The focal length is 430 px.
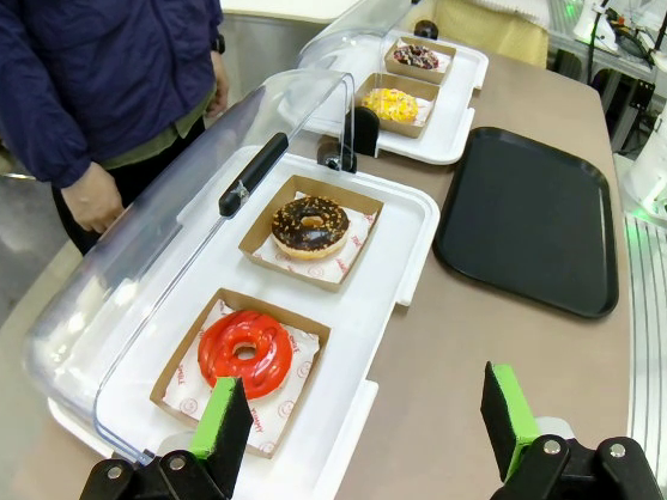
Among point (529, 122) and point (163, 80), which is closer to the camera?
point (163, 80)

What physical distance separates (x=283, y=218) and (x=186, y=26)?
377 mm

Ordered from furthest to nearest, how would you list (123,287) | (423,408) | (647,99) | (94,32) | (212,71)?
1. (647,99)
2. (212,71)
3. (94,32)
4. (423,408)
5. (123,287)

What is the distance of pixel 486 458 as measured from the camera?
0.37m

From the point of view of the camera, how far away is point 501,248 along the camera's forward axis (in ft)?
1.79

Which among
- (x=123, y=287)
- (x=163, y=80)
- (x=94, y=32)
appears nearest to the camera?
(x=123, y=287)

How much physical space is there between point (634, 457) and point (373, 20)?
65.7 cm

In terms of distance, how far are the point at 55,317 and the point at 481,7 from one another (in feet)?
4.79

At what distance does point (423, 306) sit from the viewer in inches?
19.03

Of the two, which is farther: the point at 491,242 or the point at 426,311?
the point at 491,242

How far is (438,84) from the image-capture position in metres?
0.80

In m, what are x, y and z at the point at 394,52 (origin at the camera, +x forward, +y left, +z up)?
(0.846, -0.129, 0.418)

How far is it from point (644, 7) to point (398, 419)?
247.6 cm

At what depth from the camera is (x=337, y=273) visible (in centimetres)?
50.2

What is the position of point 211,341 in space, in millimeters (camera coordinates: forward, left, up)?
(401, 118, -88)

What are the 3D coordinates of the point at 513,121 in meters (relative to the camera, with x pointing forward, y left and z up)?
(0.749, -0.339, 0.243)

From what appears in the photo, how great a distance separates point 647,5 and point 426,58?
1.91 metres

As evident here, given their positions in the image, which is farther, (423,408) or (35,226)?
(35,226)

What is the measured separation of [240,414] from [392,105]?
63.9cm

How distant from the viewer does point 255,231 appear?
20.04 inches

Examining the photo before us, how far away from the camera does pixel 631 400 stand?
1.778 ft

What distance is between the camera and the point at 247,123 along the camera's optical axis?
15.43 inches

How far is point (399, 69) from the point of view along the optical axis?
81.2cm
